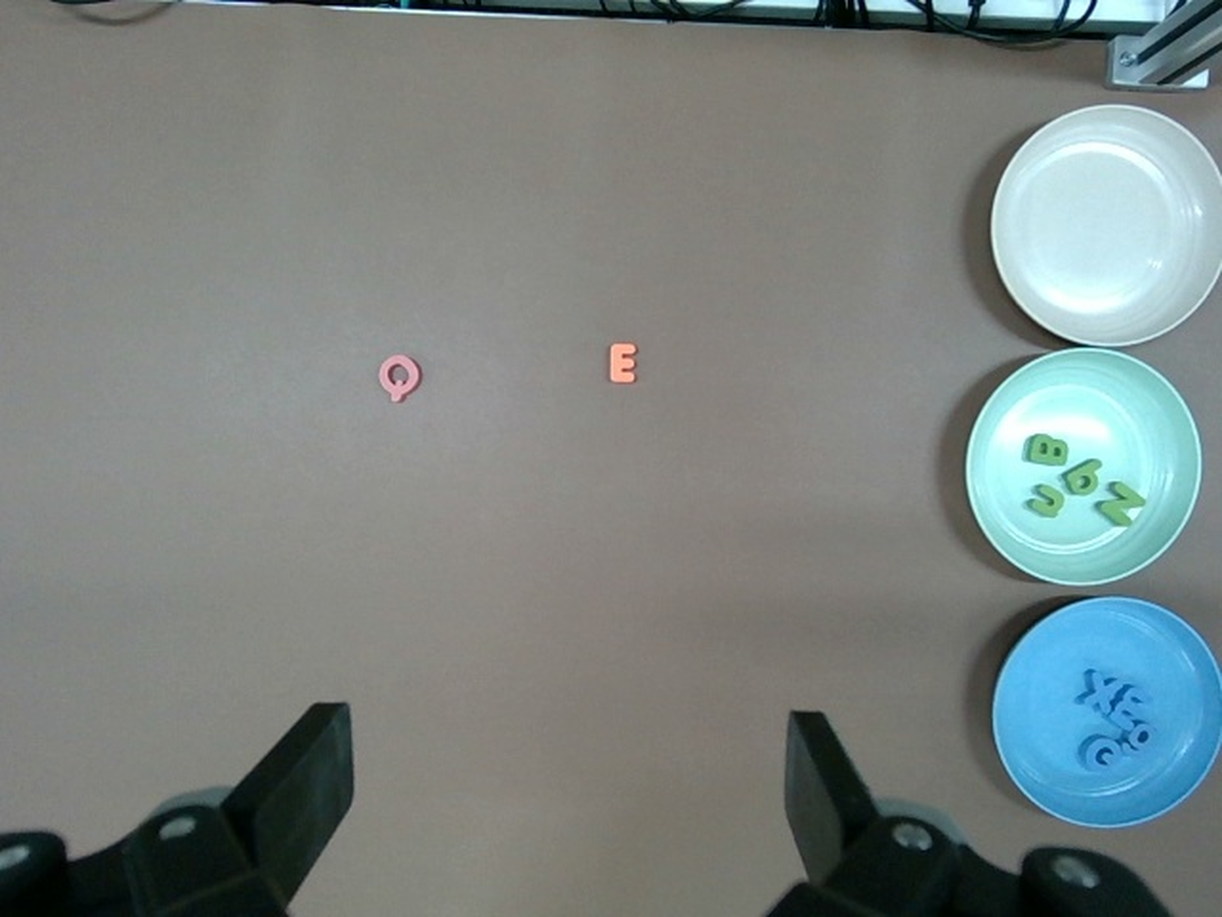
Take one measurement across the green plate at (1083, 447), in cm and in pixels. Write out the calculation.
Actual span ≈ 19.8 cm
Edges: (1083, 348), (1083, 583)
Span in the image = 583 - 348 = 235 px
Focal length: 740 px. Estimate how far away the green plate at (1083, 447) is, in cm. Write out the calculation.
Distance = focal length × actual span / span in the image = 740 × 19.8 / 235 = 62.3 cm
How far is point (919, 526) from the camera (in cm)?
63.8
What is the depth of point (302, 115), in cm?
62.0
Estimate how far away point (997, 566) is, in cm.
63.9
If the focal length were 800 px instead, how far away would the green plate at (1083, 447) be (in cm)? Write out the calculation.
Distance = focal length × actual span / span in the image = 800 × 19.8 / 235 = 67.4 cm
